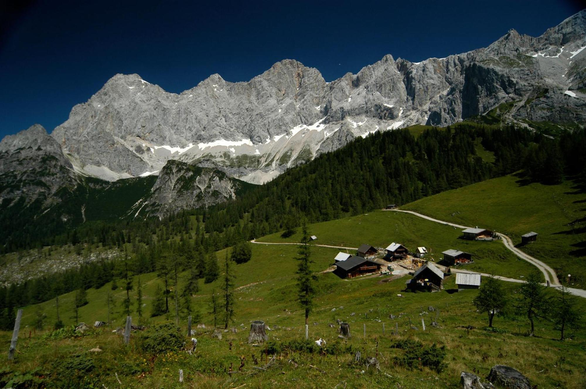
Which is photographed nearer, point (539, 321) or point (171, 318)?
point (539, 321)

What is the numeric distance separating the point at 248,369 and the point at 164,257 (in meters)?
57.3

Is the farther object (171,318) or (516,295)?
(171,318)

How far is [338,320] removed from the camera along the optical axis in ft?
128

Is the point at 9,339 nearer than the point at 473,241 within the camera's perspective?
Yes

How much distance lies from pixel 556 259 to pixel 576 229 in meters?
14.2

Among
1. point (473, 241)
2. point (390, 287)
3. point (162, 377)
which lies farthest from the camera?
point (473, 241)

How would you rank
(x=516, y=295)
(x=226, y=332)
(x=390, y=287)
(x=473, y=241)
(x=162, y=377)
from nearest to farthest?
(x=162, y=377) → (x=226, y=332) → (x=516, y=295) → (x=390, y=287) → (x=473, y=241)

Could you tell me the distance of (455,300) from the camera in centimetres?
4562

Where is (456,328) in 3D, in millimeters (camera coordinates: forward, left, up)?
(30828, -18231, -15037)

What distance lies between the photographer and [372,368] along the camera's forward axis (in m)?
14.8

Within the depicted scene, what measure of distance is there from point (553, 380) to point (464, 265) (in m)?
56.4

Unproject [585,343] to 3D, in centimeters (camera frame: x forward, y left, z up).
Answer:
(2336, -2476, -1264)

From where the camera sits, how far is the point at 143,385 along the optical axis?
39.0ft

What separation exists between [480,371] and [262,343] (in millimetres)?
14022

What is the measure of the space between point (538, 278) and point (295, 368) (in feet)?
93.0

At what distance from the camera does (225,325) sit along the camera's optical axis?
154ft

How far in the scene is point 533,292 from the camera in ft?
88.6

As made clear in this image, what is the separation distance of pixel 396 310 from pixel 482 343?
21264 mm

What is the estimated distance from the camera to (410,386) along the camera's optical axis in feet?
43.1

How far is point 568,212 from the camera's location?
7700cm

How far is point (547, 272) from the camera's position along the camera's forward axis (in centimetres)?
5291

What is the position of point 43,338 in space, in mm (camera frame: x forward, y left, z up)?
(18547, 16783, -9677)
